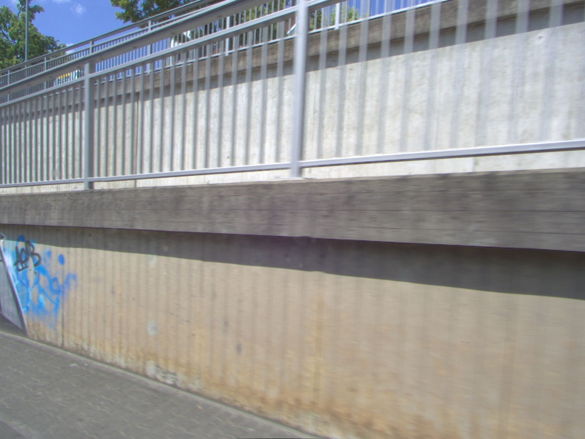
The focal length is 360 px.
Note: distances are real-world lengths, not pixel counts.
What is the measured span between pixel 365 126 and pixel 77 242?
3058mm

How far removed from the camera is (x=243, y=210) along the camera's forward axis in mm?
2402

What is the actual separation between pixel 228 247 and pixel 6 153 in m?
3.85

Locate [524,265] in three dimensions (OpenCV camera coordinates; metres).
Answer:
(1.09, 0.21, 1.74)

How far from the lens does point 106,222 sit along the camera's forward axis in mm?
3129

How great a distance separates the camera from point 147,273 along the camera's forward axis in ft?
9.91

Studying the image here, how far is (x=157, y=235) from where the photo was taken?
2.96 meters

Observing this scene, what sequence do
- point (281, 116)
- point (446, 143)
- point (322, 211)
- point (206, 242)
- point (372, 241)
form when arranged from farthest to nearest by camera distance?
point (446, 143)
point (206, 242)
point (281, 116)
point (322, 211)
point (372, 241)

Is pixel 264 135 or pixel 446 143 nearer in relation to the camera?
pixel 264 135

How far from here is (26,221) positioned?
3861 millimetres

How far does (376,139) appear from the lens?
5.75 m

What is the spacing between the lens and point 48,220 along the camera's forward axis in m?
3.61

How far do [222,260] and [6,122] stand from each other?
386cm

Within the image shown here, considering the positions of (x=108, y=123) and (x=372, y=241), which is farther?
(x=108, y=123)

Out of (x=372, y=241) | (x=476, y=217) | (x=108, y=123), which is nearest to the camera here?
(x=476, y=217)

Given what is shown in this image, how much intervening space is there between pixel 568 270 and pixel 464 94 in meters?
0.93

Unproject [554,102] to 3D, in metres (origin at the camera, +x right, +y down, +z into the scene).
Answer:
(1.20, -0.51, 1.71)

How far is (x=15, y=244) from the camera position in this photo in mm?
4211

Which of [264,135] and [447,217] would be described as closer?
[447,217]

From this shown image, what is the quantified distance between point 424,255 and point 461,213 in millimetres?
293

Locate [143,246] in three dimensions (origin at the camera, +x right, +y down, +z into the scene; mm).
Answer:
(-1286, 223, 3030)

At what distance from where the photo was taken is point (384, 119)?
2.11 m

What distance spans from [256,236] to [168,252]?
0.96 m
